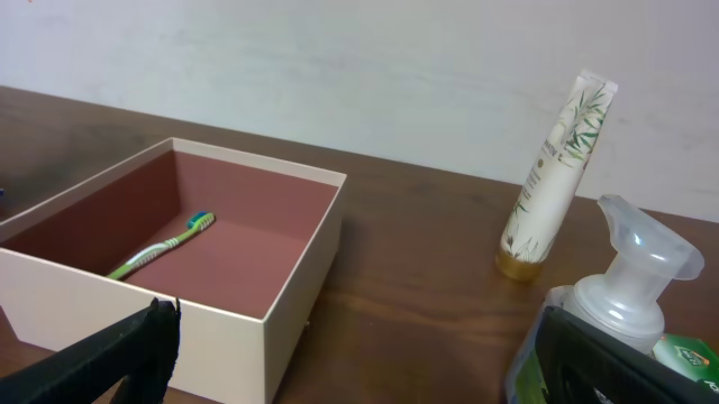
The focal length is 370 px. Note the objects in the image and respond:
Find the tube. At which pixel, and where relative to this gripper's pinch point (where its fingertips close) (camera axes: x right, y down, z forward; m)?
(556, 181), offset (0.178, -0.052, 0.226)

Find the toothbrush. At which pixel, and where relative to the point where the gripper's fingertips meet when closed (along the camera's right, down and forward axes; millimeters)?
(158, 249), offset (-189, 12, 253)

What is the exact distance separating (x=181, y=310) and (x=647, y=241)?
238mm

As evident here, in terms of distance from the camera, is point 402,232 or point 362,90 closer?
point 402,232

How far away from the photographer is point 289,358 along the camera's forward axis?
266mm

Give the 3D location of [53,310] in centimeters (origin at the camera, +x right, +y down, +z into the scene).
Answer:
(-19.4, 7.1, 23.2)

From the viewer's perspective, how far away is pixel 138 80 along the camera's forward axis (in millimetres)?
630

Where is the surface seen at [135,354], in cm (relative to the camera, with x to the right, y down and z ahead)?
(-4.7, 3.3, 7.6)

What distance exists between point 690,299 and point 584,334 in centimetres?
44.8

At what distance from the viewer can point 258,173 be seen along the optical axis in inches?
14.40

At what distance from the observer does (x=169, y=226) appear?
1.275 ft

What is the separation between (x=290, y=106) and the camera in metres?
0.599

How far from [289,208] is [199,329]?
18.4 cm

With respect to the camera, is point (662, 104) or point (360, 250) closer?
point (360, 250)

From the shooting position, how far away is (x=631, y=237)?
0.172 metres

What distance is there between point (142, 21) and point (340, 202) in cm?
49.6

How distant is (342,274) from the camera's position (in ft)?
1.186

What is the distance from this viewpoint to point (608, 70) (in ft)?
1.588
